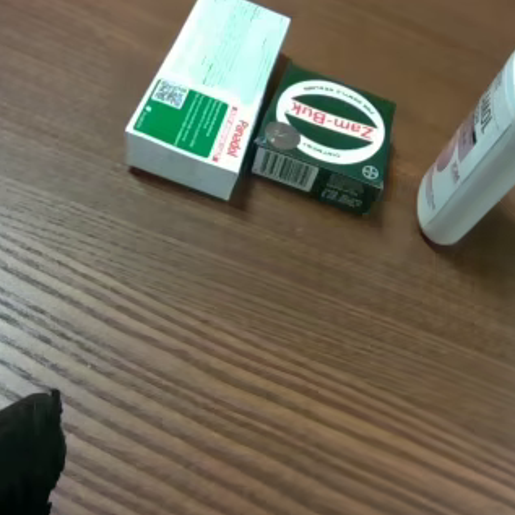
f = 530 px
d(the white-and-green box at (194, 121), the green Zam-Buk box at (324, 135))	6.2 cm
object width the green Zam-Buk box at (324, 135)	6.3 cm
